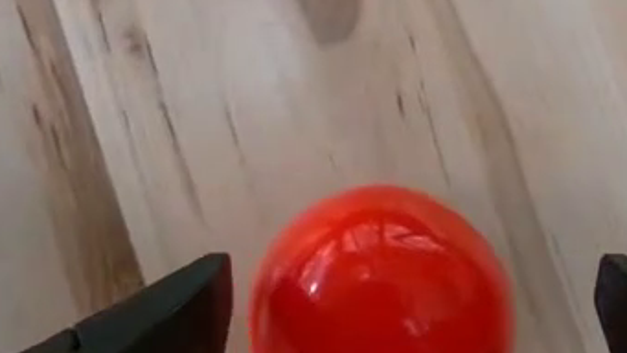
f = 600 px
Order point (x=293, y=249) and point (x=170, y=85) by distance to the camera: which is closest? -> Point (x=293, y=249).
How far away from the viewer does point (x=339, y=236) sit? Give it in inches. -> 4.5 inches.
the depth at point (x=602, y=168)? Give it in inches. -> 5.9 inches.
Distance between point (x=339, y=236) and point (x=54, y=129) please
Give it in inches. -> 3.1 inches.
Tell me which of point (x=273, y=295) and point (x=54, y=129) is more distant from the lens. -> Point (x=54, y=129).
